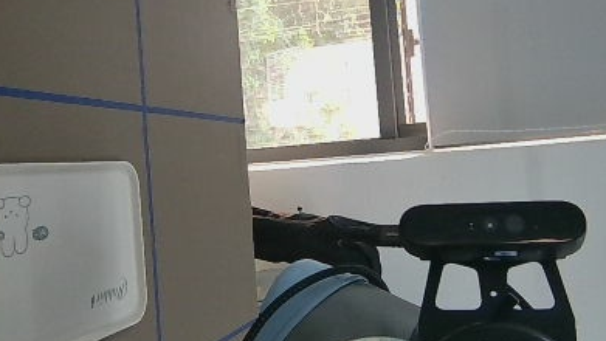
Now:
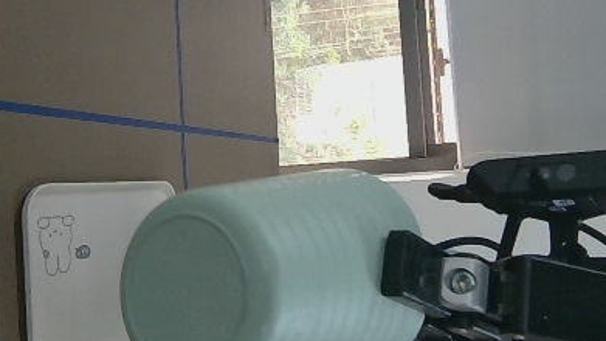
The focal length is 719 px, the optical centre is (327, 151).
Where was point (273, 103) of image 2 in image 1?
[238, 84]
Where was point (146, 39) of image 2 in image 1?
[104, 18]
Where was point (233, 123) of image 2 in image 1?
[197, 103]
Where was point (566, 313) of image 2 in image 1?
moved
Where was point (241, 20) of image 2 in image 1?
[203, 0]
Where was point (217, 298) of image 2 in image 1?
moved
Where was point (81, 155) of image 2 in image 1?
[37, 136]
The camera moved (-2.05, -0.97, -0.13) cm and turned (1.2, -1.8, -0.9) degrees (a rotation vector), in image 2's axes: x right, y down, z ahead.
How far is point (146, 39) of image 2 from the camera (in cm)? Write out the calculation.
In image 1: (104, 18)
Lens distortion: small
Corrected for the turn = (104, 18) rotated by (-1.2, 1.8, 0.9) degrees = (131, 31)
Shift in x = 131 - 146 = -15 px
Pixels from centre = 131 - 327 = -196 px
Depth = (focal length × move right - pixels from centre × move ahead) / shift = (719 × (-2.05) - (-196) × (-0.13)) / (-15) = (-1473.95 - 25.48) / (-15) = -1499.43 / (-15) = 100.0 cm
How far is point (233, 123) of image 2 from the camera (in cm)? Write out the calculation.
In image 1: (197, 103)
Lens distortion: small
Corrected for the turn = (197, 103) rotated by (-1.2, 1.8, 0.9) degrees = (221, 116)
Shift in x = 221 - 233 = -12 px
Pixels from centre = 221 - 327 = -106 px
Depth = (focal length × move right - pixels from centre × move ahead) / shift = (719 × (-2.05) - (-106) × (-0.13)) / (-12) = (-1473.95 - 13.78) / (-12) = -1487.73 / (-12) = 124.0 cm
